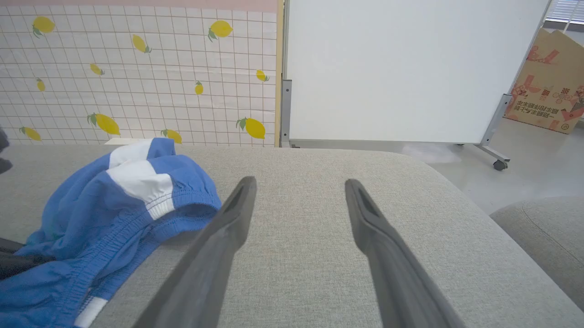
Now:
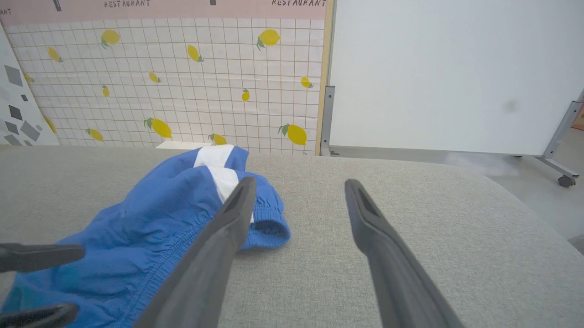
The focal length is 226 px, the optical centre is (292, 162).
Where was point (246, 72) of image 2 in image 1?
[198, 64]
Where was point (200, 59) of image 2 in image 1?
[148, 50]
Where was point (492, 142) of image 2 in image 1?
[435, 132]
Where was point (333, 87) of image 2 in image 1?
[290, 81]
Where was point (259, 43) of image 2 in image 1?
[210, 35]
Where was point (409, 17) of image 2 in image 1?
[358, 14]
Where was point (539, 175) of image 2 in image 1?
[475, 160]
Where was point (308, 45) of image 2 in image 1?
[261, 38]
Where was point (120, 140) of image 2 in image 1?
[60, 139]
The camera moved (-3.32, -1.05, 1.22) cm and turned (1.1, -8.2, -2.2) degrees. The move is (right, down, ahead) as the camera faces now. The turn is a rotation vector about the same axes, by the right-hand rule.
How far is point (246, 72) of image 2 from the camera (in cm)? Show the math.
Same point in image 1: (198, 64)
Lens distortion: small
With the camera's turn undone = (198, 64) rotated by (-1.1, 8.2, 2.2) degrees = (238, 71)
Disparity in x = 238 − 246 = -8 px, too small to triangulate
Estimated depth ≈ 83.7 cm
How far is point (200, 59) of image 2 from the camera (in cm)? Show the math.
Same point in image 1: (148, 50)
Lens distortion: small
With the camera's turn undone = (148, 50) rotated by (-1.1, 8.2, 2.2) degrees = (195, 59)
Disparity in x = 195 − 200 = -5 px, too small to triangulate
Estimated depth ≈ 82.6 cm
